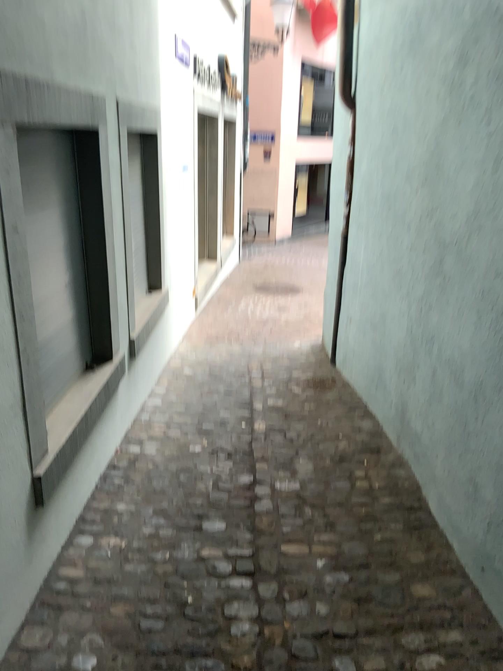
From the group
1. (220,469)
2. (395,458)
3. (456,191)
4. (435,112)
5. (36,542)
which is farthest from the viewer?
(395,458)

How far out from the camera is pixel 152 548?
7.68 feet

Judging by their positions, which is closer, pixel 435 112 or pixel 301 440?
pixel 435 112

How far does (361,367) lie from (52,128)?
268cm

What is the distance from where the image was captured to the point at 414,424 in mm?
2984

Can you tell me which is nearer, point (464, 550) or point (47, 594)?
point (47, 594)

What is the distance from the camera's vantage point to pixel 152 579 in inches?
85.7

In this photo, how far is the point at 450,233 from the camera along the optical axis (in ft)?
8.25

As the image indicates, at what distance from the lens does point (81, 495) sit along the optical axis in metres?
2.54

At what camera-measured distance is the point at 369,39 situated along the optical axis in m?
3.55

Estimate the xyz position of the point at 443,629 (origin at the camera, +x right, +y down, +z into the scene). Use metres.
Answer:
(0.68, 1.07, 1.97)

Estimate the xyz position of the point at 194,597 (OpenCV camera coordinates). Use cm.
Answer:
(-21, 101, 209)

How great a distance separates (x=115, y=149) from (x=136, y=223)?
1012 millimetres

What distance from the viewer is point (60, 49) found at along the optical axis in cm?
208

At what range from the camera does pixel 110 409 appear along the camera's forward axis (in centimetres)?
299

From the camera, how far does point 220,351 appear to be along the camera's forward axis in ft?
15.6

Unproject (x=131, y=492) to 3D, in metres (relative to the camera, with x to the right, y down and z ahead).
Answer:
(-0.58, 0.80, 2.70)

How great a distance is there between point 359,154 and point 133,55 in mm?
1653

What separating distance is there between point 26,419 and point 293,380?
2617 mm

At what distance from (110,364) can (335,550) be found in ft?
4.73

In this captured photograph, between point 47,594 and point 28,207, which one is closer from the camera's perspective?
point 28,207

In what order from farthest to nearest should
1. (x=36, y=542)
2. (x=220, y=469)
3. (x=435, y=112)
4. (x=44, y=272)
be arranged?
1. (x=220, y=469)
2. (x=435, y=112)
3. (x=44, y=272)
4. (x=36, y=542)

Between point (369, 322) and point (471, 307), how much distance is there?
154cm
